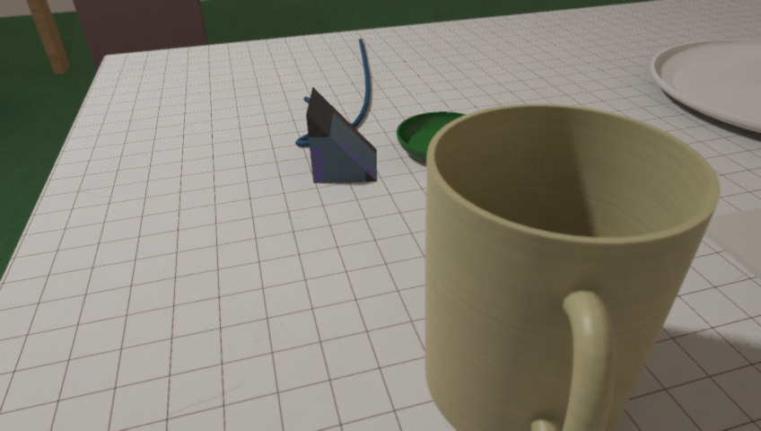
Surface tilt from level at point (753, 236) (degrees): 0
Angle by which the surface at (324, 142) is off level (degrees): 90
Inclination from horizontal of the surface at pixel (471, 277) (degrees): 89
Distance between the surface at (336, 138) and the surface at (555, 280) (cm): 24.0
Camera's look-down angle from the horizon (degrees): 35
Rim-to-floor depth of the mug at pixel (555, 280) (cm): 10.4
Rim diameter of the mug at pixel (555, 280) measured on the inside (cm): 8.6
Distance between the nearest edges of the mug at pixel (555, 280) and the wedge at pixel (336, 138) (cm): 13.6
